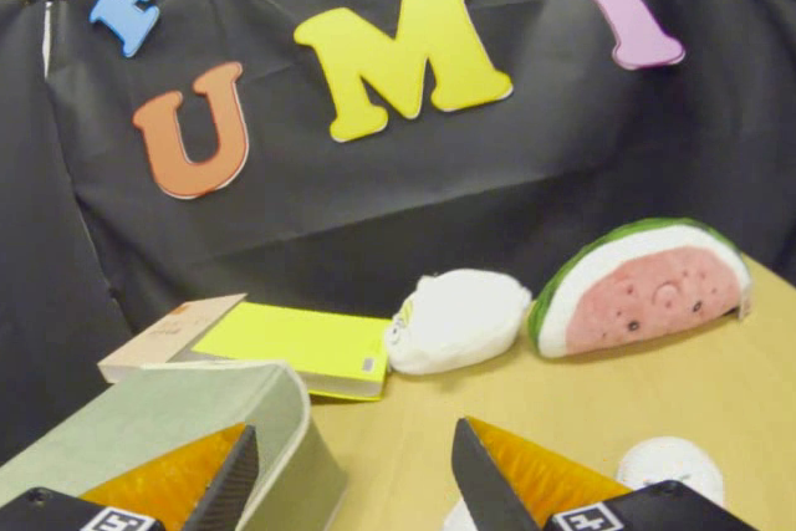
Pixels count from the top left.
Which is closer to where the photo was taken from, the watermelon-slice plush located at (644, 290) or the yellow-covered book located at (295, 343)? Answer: The watermelon-slice plush.
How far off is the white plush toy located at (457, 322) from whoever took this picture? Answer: 444 mm.
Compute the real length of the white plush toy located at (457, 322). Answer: 186 mm.
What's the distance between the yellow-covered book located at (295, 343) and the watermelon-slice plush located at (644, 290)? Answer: 434 mm.
